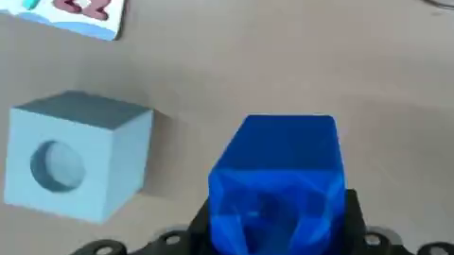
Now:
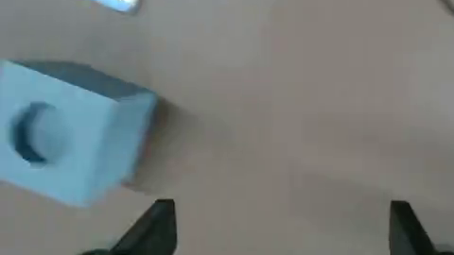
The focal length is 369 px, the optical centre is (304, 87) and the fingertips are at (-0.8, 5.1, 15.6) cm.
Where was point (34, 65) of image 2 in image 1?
[38, 107]
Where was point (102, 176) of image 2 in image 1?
[116, 192]
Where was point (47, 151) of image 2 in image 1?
[66, 178]
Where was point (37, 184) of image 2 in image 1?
[62, 209]
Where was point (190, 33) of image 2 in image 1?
[173, 50]
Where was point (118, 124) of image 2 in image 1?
[122, 147]
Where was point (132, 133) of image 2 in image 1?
[140, 148]
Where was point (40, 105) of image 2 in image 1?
[50, 142]
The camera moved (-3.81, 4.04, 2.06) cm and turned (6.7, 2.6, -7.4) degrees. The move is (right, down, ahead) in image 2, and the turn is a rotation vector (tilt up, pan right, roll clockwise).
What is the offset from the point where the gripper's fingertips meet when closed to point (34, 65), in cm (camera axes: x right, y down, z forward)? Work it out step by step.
In image 1: (38, 107)
Lens distortion: small
Without the rotation = (38, 107) rotated by (-6.7, -2.6, 7.4) degrees = (6, 115)
Parallax in y = 115 - 65 = 50 px
Pixels from centre = 115 - 87 = 28 px
Depth = (focal length * move down - pixels from centre * move ahead) / parallax = (369 * 4.04 - 28 * 2.06) / 50 = (1490.76 - 57.68) / 50 = 1433.08 / 50 = 28.7 cm
Right of the camera ~ -21.3 cm
Down from the camera ~ -1.7 cm
Offset = (right, down, depth) - fingertips = (-21.3, -1.7, 28.7) - (-0.8, 5.1, 15.6) = (-20.5, -6.8, 13.1) cm
Would the fingertips close on that exact spot? no
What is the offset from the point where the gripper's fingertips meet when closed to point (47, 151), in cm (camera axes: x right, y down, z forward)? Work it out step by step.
In image 1: (66, 178)
Lens distortion: small
Without the rotation = (66, 178) rotated by (-6.7, -2.6, 7.4) degrees = (20, 194)
Parallax in y = 194 - 151 = 43 px
Pixels from centre = 194 - 87 = 107 px
Depth = (focal length * move down - pixels from centre * move ahead) / parallax = (369 * 4.04 - 107 * 2.06) / 43 = (1490.76 - 220.42) / 43 = 1270.34 / 43 = 29.5 cm
Right of the camera ~ -20.8 cm
Down from the camera ~ 5.2 cm
Offset = (right, down, depth) - fingertips = (-20.8, 5.2, 29.5) - (-0.8, 5.1, 15.6) = (-20.0, 0.1, 13.9) cm
Would the fingertips close on that exact spot? no
